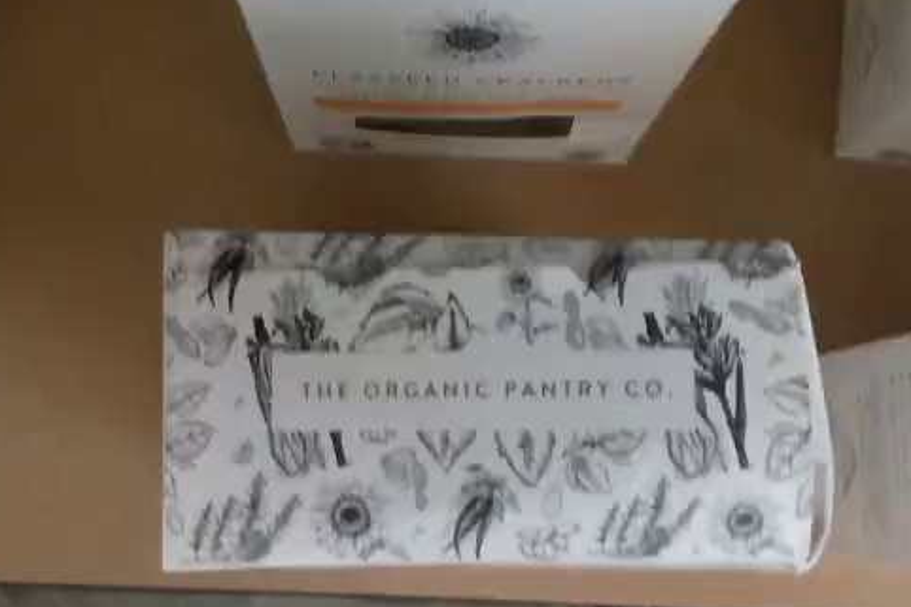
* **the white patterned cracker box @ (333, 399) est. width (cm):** 6.0
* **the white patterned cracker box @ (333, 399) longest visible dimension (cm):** 11.9
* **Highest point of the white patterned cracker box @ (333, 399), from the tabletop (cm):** 19.3
